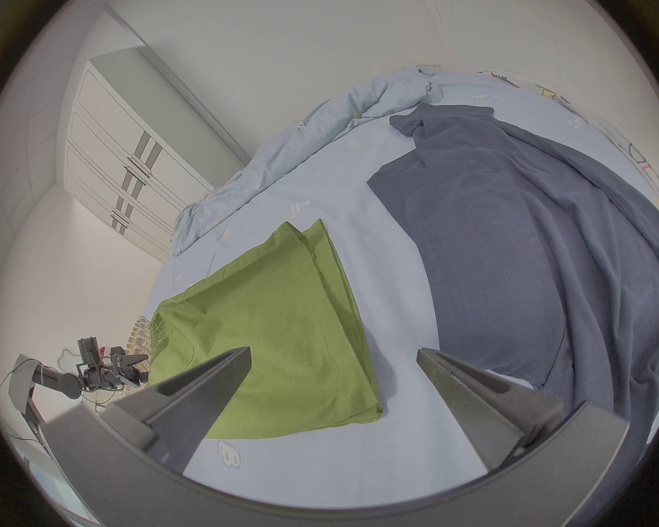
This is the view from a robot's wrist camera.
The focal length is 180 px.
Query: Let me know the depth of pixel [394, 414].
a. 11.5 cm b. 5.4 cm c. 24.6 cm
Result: a
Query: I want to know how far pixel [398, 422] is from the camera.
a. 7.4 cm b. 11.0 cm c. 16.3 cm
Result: b
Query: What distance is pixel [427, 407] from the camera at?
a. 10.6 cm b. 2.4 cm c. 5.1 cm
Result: a
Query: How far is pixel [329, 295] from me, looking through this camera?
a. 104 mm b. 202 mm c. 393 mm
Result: b
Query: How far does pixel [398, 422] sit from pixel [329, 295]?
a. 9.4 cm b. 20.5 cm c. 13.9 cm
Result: c
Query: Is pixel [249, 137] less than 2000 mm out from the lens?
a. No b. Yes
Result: b
